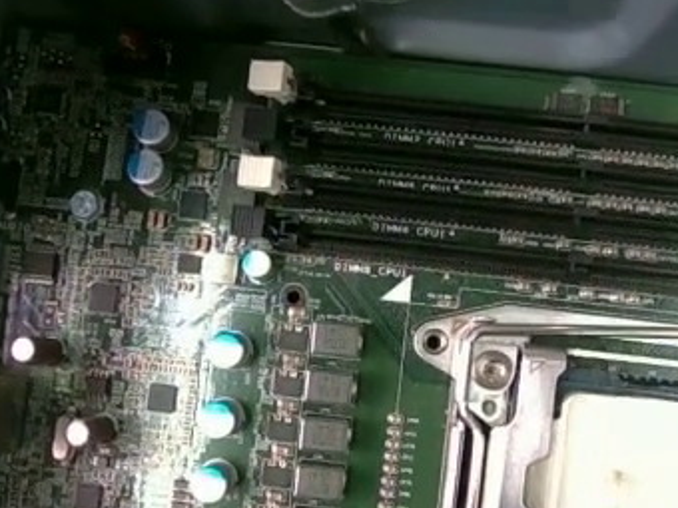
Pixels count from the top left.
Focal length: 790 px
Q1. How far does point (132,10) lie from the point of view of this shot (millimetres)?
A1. roughly 175 mm

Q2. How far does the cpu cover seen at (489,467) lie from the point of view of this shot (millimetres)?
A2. roughly 164 mm

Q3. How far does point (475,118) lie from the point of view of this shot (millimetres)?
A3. roughly 177 mm

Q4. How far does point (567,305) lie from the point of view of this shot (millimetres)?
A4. roughly 173 mm

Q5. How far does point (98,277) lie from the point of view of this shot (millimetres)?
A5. roughly 180 mm

